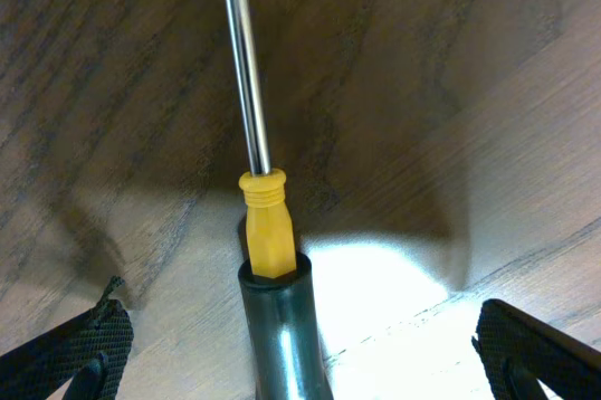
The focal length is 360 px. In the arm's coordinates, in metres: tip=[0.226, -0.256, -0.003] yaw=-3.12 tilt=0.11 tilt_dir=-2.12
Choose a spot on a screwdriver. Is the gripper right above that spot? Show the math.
Screwdriver: pixel (275, 272)
Spot straight below the gripper: (299, 330)
Gap right in the picture ≈ -0.007 m
Gap up in the picture ≈ 0.020 m
Picture right, in the arm's axes = (cos(yaw), sin(yaw)) = (cos(-3.12), sin(-3.12)) = (-1.000, -0.022)
Picture up, in the arm's axes = (-sin(yaw), cos(yaw)) = (0.022, -1.000)
Move = gap right * picture right + gap up * picture up = -0.007 * (-1.000, -0.022) + 0.020 * (0.022, -1.000) = (0.007, -0.020) m
Goal = tip + move = (0.226, -0.256) + (0.007, -0.020) = (0.233, -0.276) m
Distance to move = sqrt(0.007^2 + (-0.020)^2) = 0.021 m
Lined up (within 0.02 m)? 0.021 >= 0.02, so no
